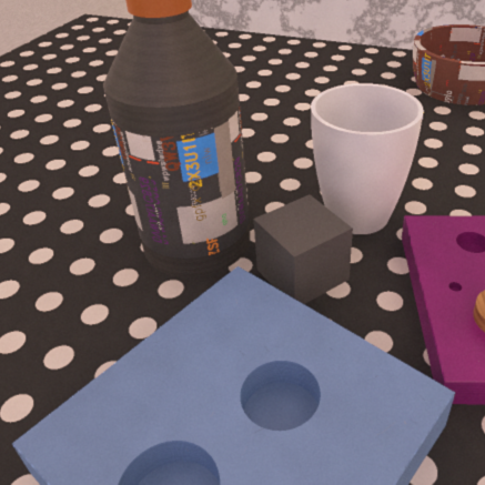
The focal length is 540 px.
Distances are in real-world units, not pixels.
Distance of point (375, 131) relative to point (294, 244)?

11.4 centimetres.

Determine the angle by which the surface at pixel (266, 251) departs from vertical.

0 degrees.

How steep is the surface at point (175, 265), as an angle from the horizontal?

90 degrees.

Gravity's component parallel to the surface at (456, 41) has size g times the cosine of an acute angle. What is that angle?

6 degrees.

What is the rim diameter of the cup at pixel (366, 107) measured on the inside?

6.0 centimetres.

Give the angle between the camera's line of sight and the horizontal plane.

40 degrees.

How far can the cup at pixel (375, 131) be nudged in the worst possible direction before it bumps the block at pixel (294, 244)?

1.6 centimetres.

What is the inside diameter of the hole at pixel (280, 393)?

3.4 centimetres.

